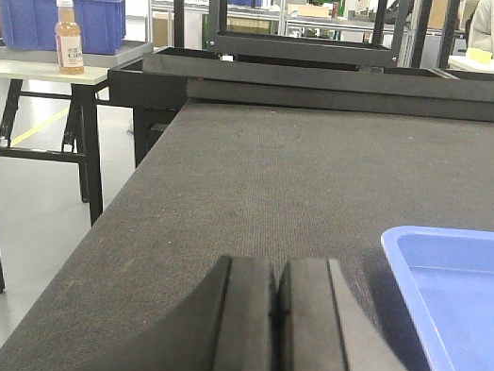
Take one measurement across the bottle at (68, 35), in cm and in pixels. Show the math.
Actual size ~ 5.8 cm
Opposite edges: (56, 37), (80, 35)
Size in pixels = sqrt((80 - 56)**2 + (37 - 35)**2) = 24 px
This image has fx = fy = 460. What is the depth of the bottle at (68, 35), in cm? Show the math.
Distance from the camera = focal length * actual size / size in pixels = 460 * 5.8 / 24 = 111.2 cm
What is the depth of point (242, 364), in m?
0.07
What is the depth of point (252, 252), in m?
0.41
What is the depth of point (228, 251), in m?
0.41
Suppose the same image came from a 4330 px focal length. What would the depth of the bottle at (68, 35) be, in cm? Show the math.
Distance from the camera = focal length * actual size / size in pixels = 4330 * 5.8 / 24 = 1046.4 cm
